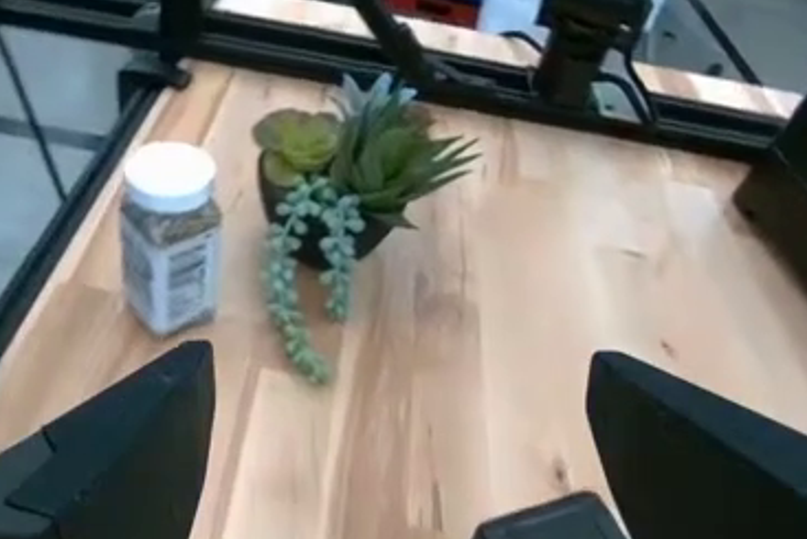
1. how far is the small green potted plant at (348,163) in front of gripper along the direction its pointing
323 millimetres.
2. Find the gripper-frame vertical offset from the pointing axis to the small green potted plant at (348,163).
Down: 43 millimetres.
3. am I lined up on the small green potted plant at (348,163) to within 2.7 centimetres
Nope.
